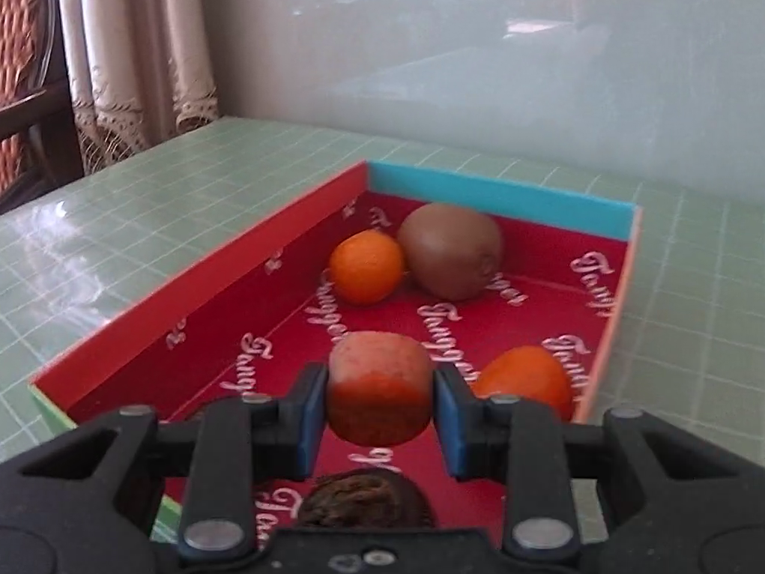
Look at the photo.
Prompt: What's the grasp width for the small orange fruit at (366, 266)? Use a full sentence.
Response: The small orange fruit at (366, 266) is roughly 3.9cm across.

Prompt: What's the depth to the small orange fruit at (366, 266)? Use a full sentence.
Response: Along the camera's viewing axis, the small orange fruit at (366, 266) is 28.7cm out.

